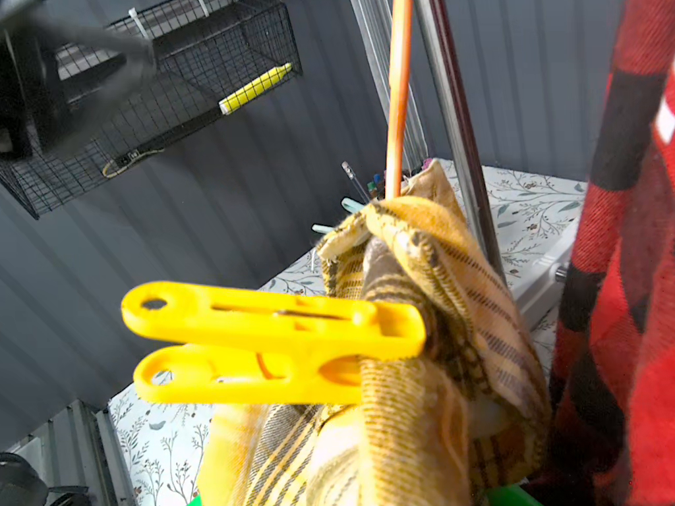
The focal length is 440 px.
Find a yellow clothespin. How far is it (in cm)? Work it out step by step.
Position in the image: (269, 346)
Edges: (180, 342), (423, 343)
Apparent size = sqrt((423 - 180)**2 + (343 - 342)**2) = 243 px
Actual size ~ 4.3 cm
Depth = focal length * actual size / apparent size = 440 * 4.3 / 243 = 7.8 cm
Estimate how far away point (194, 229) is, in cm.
72.7
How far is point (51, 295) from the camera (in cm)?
64.0
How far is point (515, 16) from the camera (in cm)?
59.6
